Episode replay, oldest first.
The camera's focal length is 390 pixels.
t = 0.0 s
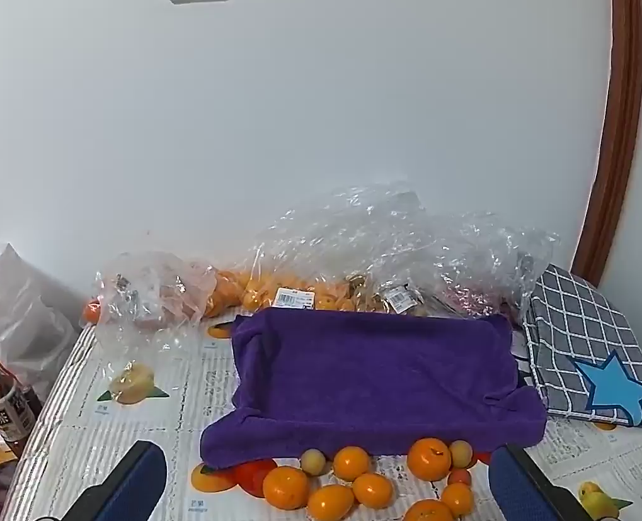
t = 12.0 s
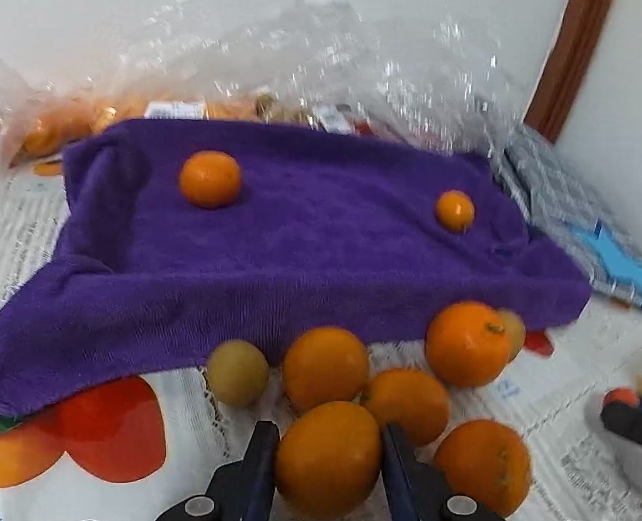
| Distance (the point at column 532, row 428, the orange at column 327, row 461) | 5.3 inches. |
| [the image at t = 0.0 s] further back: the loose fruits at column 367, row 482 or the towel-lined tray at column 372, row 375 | The towel-lined tray. |
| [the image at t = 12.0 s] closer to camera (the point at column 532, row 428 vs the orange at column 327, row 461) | The orange at column 327, row 461. |
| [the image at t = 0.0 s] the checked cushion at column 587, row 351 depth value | 19.3 inches. |
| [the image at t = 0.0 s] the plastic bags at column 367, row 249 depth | 24.4 inches. |
